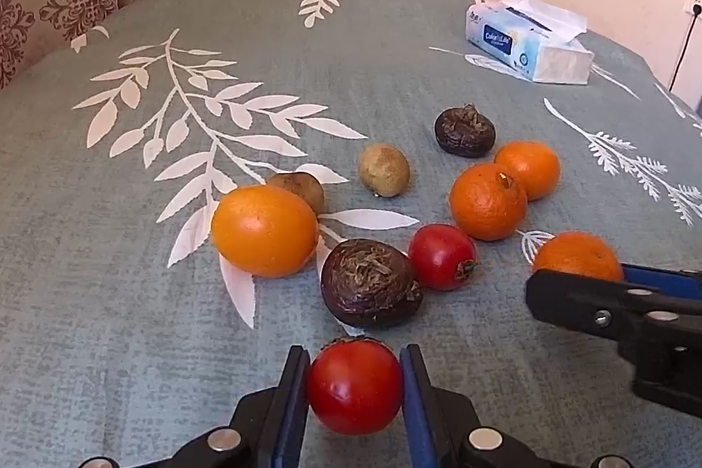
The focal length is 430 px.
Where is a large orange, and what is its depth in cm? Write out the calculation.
Location: (263, 227)
Edges: (215, 210), (314, 250)
Size in the image = √((314 − 215)² + (250 − 210)²) = 107 px
Physical size ≈ 4.2 cm
Depth = focal length × physical size ÷ size in the image = 430 × 4.2 ÷ 107 = 16.9 cm
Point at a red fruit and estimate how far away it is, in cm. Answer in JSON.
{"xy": [356, 384], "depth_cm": 10.3}
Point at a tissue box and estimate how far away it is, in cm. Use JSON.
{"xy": [499, 30], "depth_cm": 38.9}
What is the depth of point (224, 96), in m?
0.28
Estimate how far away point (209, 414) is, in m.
0.13
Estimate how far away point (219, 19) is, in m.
0.41
